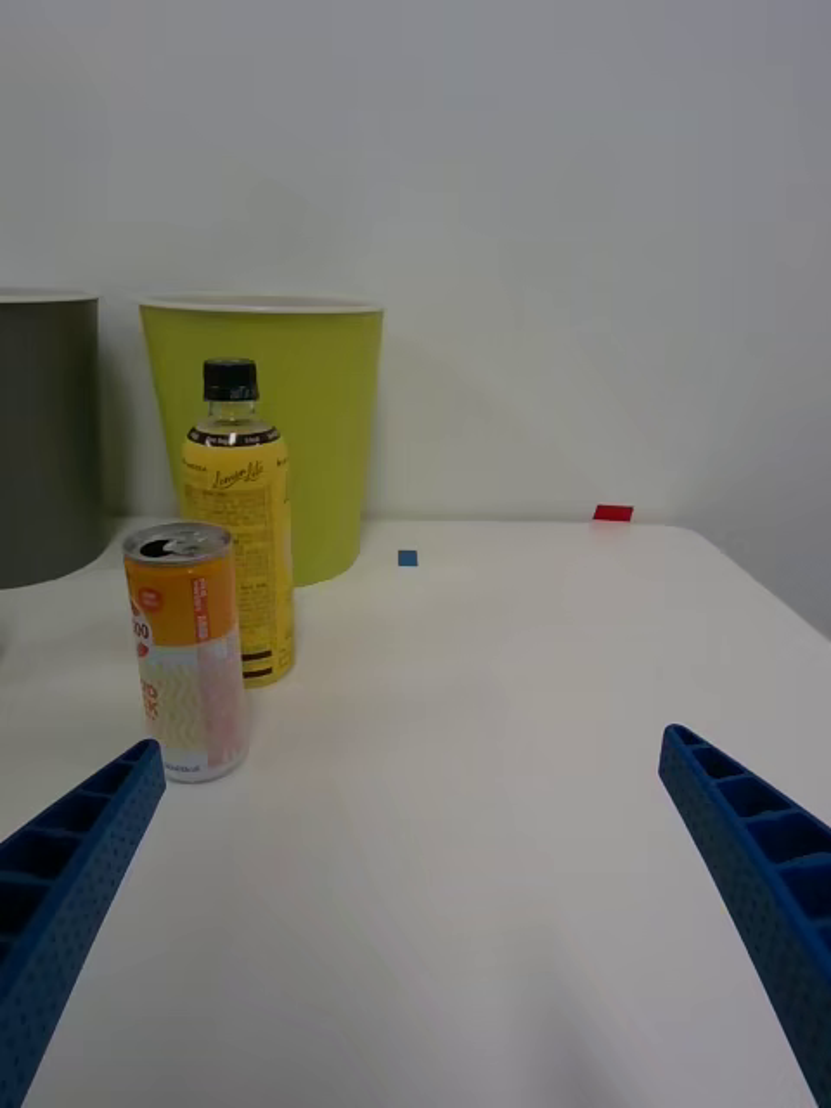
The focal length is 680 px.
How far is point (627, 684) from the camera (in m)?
0.474
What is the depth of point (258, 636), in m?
0.433
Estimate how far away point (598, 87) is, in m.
0.584
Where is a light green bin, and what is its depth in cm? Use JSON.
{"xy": [319, 374], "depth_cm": 50.9}
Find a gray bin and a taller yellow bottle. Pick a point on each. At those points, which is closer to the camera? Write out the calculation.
Gray bin: pixel (51, 468), depth ≈ 54.3 cm
Taller yellow bottle: pixel (238, 471), depth ≈ 38.7 cm
Comparison: 38.7 < 54.3
Closer: taller yellow bottle
